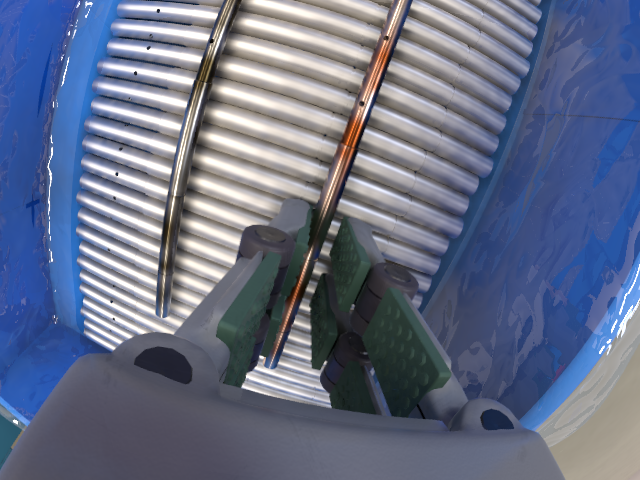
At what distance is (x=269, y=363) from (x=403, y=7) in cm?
18.6

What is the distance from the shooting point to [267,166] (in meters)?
0.134

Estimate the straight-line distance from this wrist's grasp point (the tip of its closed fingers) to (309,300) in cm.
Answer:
3.3

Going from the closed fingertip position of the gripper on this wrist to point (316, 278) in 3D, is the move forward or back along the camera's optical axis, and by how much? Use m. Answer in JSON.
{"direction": "forward", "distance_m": 0.024}

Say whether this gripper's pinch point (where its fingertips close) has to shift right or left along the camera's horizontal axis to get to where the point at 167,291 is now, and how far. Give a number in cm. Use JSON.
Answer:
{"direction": "left", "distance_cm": 7.8}

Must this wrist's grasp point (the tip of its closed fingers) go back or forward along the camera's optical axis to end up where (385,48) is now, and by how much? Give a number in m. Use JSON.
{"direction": "back", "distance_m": 0.025}

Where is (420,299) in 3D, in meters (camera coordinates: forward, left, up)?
(0.153, -0.053, -0.031)

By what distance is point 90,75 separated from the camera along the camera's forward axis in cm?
12.4

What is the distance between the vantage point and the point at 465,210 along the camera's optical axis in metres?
0.133

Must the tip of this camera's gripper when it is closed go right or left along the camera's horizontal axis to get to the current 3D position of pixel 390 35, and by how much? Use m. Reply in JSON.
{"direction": "right", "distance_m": 0.032}

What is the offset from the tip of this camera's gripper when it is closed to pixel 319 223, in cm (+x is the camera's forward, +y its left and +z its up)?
(0.2, -0.4, 2.2)

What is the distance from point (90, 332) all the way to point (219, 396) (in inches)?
8.87

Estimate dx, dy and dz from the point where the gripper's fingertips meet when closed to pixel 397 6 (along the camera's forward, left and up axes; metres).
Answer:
(-0.032, -0.035, 0.110)

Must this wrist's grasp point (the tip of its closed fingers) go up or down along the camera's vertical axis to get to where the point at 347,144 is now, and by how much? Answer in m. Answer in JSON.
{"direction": "up", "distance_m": 0.054}

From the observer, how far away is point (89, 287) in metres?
0.166

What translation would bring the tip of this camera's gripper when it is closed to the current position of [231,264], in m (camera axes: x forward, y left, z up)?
(0.021, 0.040, 0.003)

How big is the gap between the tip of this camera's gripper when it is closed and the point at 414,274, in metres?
0.055

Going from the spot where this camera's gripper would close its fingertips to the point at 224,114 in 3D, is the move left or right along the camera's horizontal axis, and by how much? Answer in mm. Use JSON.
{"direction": "left", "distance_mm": 38}

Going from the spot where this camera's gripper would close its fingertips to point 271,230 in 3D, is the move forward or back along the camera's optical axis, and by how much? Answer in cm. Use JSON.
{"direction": "back", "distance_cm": 3.9}
